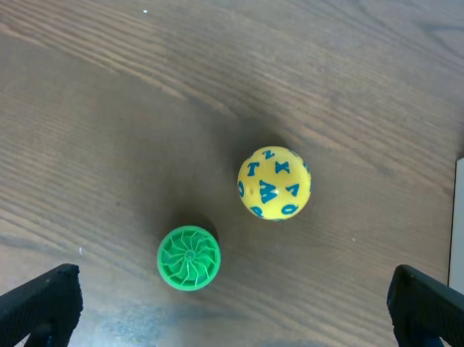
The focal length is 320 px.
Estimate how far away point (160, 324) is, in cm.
26.5
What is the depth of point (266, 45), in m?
0.388
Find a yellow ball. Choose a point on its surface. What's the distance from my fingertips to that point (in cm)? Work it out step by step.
Where the fingertips would meet: at (227, 283), depth ≈ 9.5 cm
Yellow ball: at (275, 177), depth ≈ 25.8 cm
Ahead = object depth - fingertip depth = 25.8 - 9.5 = 16.3 cm
Right of the fingertips ≈ 3.6 cm
Down from the fingertips ≈ -2.7 cm
Total distance = √(ahead² + right² + down²) = √(16.3² + 3.6² + (-2.7)²) = 16.9 cm
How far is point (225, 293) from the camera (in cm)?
28.2
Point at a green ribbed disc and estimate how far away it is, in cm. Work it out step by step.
Pixel: (189, 254)
Edges: (189, 226), (189, 290)
Size in the image = 290 - 226 = 64 px
True size ≈ 5.1 cm
Distance from the camera = focal length · true size / size in the image = 320 · 5.1 / 64 = 25.5 cm
